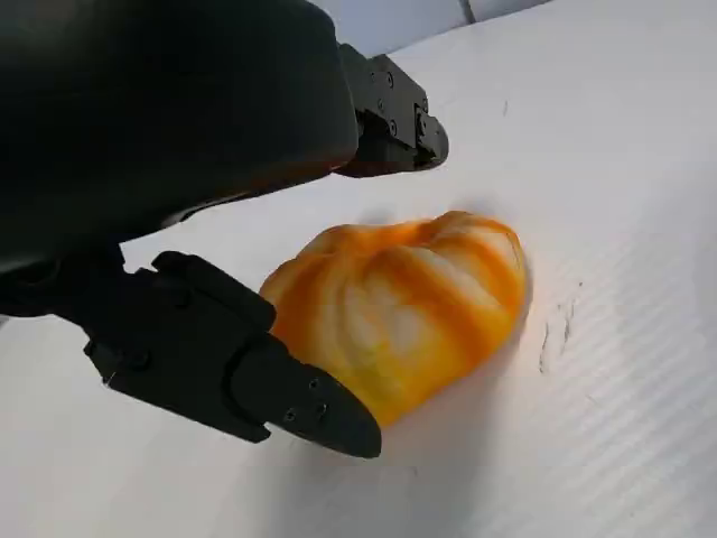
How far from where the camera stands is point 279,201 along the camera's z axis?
1.090 ft

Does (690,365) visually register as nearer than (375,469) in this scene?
Yes

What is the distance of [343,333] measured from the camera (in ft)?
0.436

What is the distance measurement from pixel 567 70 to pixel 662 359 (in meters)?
0.208

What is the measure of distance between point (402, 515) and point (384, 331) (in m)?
0.056

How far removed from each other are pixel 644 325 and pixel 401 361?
7.8 centimetres

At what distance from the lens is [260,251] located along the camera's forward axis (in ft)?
0.950

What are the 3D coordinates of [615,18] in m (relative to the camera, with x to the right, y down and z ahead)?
(0.164, -0.165, 0.284)

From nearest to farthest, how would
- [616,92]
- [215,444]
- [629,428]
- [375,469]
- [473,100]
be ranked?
1. [629,428]
2. [375,469]
3. [215,444]
4. [616,92]
5. [473,100]

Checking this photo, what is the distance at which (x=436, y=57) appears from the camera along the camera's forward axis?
38.1cm

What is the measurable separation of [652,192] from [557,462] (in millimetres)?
115

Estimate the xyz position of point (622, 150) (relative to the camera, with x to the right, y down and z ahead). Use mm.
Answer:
(116, -54, 197)

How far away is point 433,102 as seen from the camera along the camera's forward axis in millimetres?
323

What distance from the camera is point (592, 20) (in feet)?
0.977

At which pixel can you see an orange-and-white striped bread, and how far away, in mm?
(403, 306), 137 mm

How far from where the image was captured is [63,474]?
0.736 ft

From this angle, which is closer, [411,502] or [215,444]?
[411,502]

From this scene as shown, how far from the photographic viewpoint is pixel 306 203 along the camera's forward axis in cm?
30.9
